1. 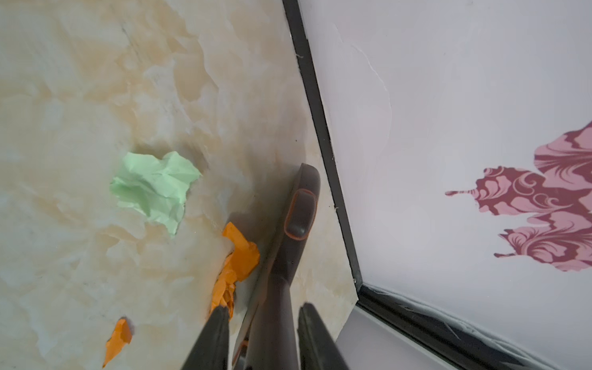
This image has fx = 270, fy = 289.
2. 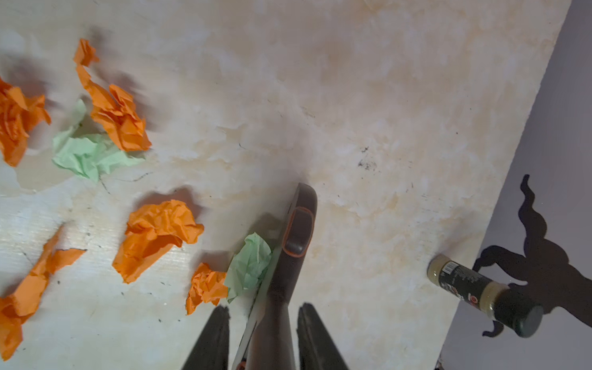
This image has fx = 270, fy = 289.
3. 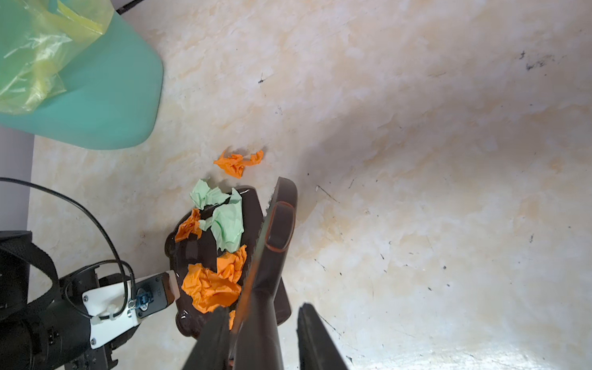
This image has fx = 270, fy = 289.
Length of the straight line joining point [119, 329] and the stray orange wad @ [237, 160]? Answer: around 0.225 meters
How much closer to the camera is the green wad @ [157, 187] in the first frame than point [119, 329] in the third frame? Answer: 0.103 meters
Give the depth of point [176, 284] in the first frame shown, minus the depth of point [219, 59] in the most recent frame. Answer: -0.238 meters
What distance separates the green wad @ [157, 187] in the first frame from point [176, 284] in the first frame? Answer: around 0.074 meters
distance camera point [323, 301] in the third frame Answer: around 0.329 meters
